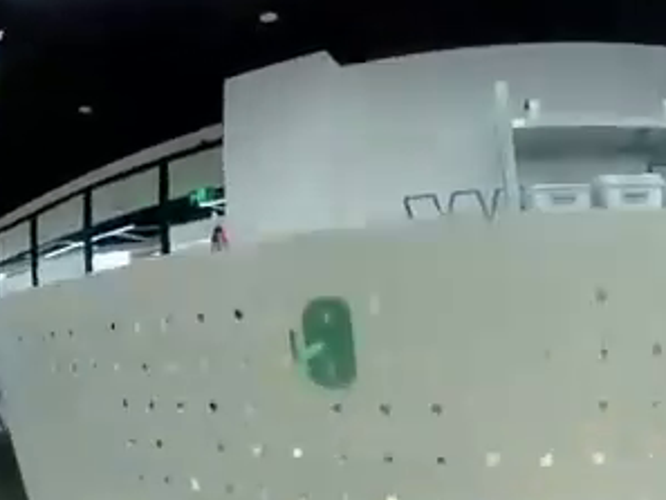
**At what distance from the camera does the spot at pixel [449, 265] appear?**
About 20.9 cm

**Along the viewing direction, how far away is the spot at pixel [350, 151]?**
About 289.2 cm

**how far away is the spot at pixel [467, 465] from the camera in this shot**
About 20.0 cm

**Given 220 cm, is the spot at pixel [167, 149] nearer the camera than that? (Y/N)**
N

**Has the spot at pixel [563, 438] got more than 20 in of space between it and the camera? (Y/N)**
N

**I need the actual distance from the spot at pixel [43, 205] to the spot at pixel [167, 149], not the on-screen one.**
About 197.7 cm

